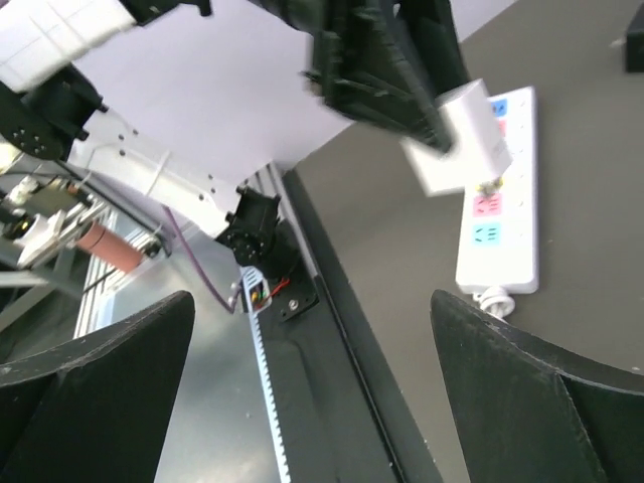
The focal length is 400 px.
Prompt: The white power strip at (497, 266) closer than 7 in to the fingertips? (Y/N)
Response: N

